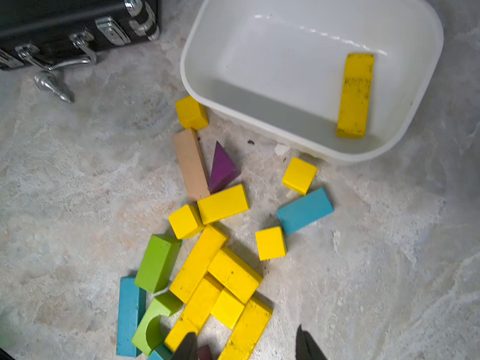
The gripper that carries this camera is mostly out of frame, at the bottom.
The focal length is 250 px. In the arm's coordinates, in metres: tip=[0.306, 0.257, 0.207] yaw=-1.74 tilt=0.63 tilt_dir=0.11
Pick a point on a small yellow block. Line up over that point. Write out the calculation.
Small yellow block: at (189, 110)
Spot straight below the gripper: (275, 276)
Gap right in the image ≈ -0.105 m
Gap up in the image ≈ 0.190 m
Image right, in the arm's axes = (cos(yaw), sin(yaw)) = (cos(-1.74), sin(-1.74)) = (-0.168, -0.986)
Image up, in the arm's axes = (-sin(yaw), cos(yaw)) = (0.986, -0.168)
Move = gap right · image right + gap up · image up = -0.105 · (-0.168, -0.986) + 0.190 · (0.986, -0.168) = (0.205, 0.072) m
Target = tip + move = (0.306, 0.257) + (0.205, 0.072) = (0.511, 0.329) m
Distance to move = √(0.205² + 0.072²) = 0.217 m
Lined up before the move (within 0.02 m)? 0.217 ≥ 0.02, so no
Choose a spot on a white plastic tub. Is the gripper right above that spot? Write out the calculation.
White plastic tub: at (270, 43)
Spot straight below the gripper: (275, 276)
Gap right in the image ≈ -0.004 m
Gap up in the image ≈ 0.280 m
Image right, in the arm's axes = (cos(yaw), sin(yaw)) = (cos(-1.74), sin(-1.74)) = (-0.168, -0.986)
Image up, in the arm's axes = (-sin(yaw), cos(yaw)) = (0.986, -0.168)
Move = gap right · image right + gap up · image up = -0.004 · (-0.168, -0.986) + 0.280 · (0.986, -0.168) = (0.277, -0.043) m
Target = tip + move = (0.306, 0.257) + (0.277, -0.043) = (0.583, 0.214) m
Distance to move = √(0.277² + (-0.043)²) = 0.280 m
Lined up (within 0.02 m)? 0.280 ≥ 0.02, so no
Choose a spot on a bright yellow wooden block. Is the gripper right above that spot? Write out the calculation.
Bright yellow wooden block: at (358, 62)
Spot straight below the gripper: (275, 276)
Gap right in the image ≈ 0.098 m
Gap up in the image ≈ 0.232 m
Image right, in the arm's axes = (cos(yaw), sin(yaw)) = (cos(-1.74), sin(-1.74)) = (-0.168, -0.986)
Image up, in the arm's axes = (-sin(yaw), cos(yaw)) = (0.986, -0.168)
Move = gap right · image right + gap up · image up = 0.098 · (-0.168, -0.986) + 0.232 · (0.986, -0.168) = (0.212, -0.136) m
Target = tip + move = (0.306, 0.257) + (0.212, -0.136) = (0.518, 0.121) m
Distance to move = √(0.212² + (-0.136)²) = 0.252 m
Lined up (within 0.02 m)? 0.252 ≥ 0.02, so no
